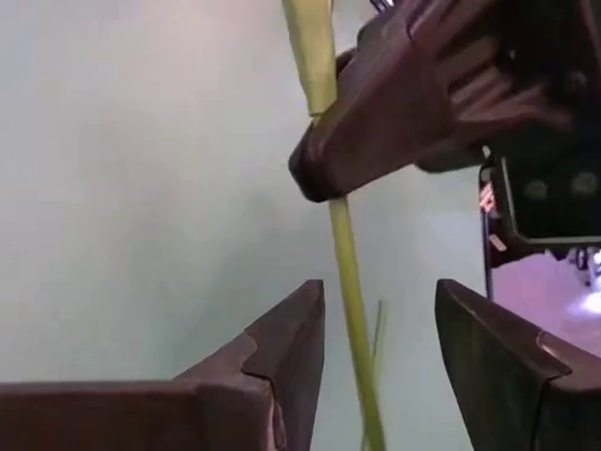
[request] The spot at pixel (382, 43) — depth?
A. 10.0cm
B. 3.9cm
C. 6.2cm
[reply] A. 10.0cm
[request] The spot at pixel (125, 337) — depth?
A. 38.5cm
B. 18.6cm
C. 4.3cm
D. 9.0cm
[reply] B. 18.6cm
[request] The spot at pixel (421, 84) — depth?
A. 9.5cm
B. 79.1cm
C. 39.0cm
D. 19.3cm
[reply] A. 9.5cm
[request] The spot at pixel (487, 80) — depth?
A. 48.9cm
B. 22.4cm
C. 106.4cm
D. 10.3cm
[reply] D. 10.3cm
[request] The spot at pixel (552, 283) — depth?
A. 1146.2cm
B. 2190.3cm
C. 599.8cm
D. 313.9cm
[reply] D. 313.9cm
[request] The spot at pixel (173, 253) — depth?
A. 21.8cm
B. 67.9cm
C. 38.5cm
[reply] A. 21.8cm
